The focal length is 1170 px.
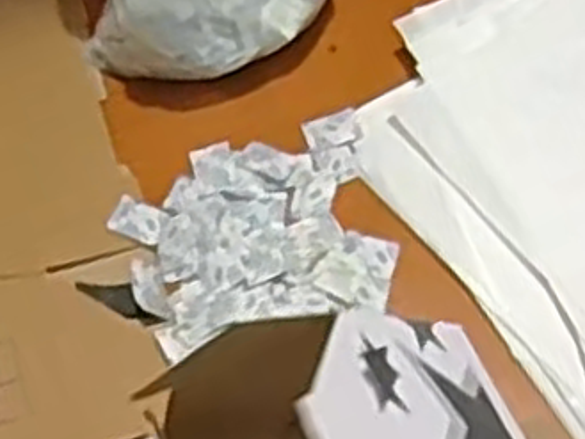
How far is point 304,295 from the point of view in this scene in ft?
2.652

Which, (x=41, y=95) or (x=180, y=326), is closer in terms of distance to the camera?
(x=180, y=326)

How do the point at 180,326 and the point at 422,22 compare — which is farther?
the point at 422,22

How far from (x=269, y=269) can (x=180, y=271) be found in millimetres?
62

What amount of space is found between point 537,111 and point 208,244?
259 millimetres

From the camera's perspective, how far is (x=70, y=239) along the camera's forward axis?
0.846 meters

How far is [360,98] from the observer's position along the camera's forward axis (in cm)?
88.9

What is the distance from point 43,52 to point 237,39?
6.26 inches

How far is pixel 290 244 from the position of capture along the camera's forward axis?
830 millimetres

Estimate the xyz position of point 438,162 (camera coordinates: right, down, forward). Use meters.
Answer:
(0.105, -0.041, 0.834)

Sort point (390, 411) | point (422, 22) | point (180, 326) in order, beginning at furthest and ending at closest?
point (422, 22)
point (180, 326)
point (390, 411)

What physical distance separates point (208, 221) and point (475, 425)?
274 millimetres

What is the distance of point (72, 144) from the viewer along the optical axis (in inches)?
34.88

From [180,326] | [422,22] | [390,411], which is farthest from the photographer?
[422,22]

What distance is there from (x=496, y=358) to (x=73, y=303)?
0.290m

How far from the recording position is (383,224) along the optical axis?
836 millimetres

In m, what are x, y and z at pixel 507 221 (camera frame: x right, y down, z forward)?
(0.151, 0.002, 0.810)

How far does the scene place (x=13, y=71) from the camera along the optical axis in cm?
90.5

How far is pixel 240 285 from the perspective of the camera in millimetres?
812

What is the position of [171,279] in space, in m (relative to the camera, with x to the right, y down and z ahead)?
(-0.083, 0.042, 0.830)

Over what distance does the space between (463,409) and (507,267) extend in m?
0.178

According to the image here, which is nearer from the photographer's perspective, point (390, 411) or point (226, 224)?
point (390, 411)

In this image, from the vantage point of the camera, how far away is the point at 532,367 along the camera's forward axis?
0.772 metres
